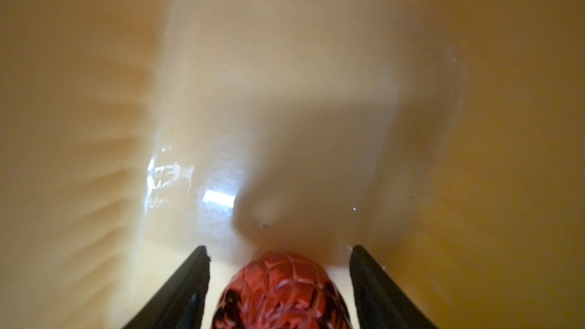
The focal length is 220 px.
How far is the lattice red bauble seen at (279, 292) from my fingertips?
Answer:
0.012 meters
